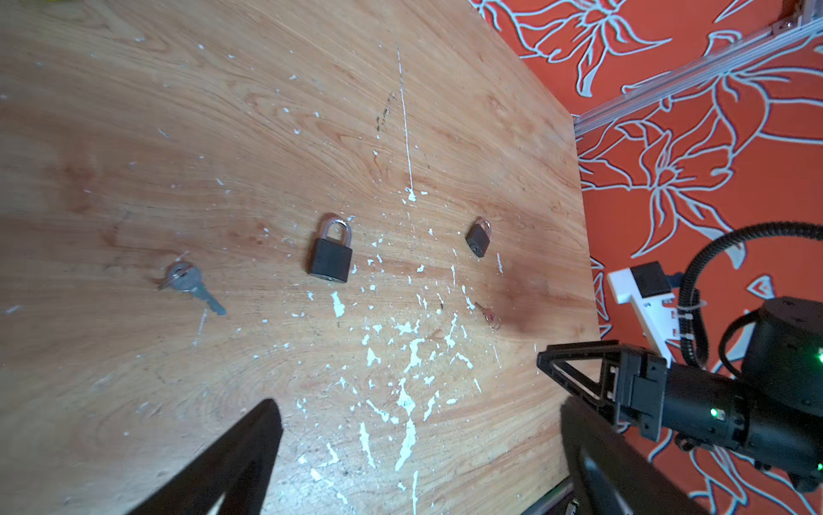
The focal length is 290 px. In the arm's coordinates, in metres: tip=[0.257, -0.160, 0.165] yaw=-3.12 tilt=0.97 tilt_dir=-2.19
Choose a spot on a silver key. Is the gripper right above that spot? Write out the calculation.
Silver key: pixel (189, 281)
Where the gripper would land: (271, 368)
Gap right in the image: about -0.055 m
Gap up in the image: about 0.052 m
Image right, in the arm's axes = (cos(yaw), sin(yaw)) = (cos(-3.12), sin(-3.12)) = (-1.000, -0.022)
Image up, in the arm's axes = (-sin(yaw), cos(yaw)) = (0.022, -1.000)
Move = gap right * image right + gap up * image up = -0.055 * (-1.000, -0.022) + 0.052 * (0.022, -1.000) = (0.056, -0.051) m
Goal = tip + move = (0.257, -0.160) + (0.056, -0.051) = (0.313, -0.211) m
Length of the move = sqrt(0.056^2 + (-0.051)^2) = 0.076 m
Lined up (within 0.02 m)? 0.076 >= 0.02, so no
